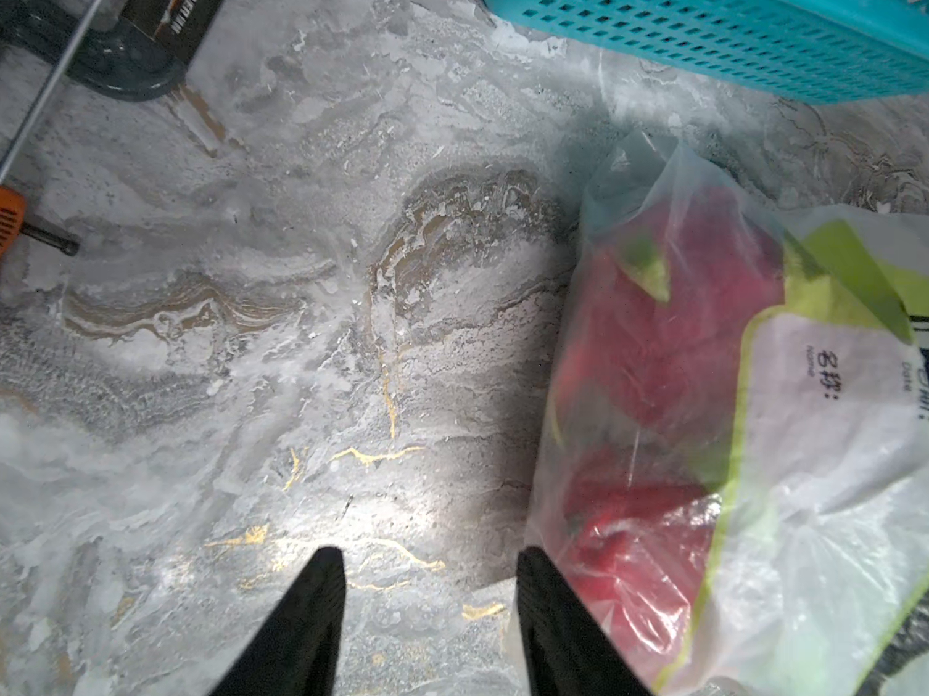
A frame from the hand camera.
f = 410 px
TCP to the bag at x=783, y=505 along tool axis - 34 millimetres.
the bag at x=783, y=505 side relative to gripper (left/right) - Right.
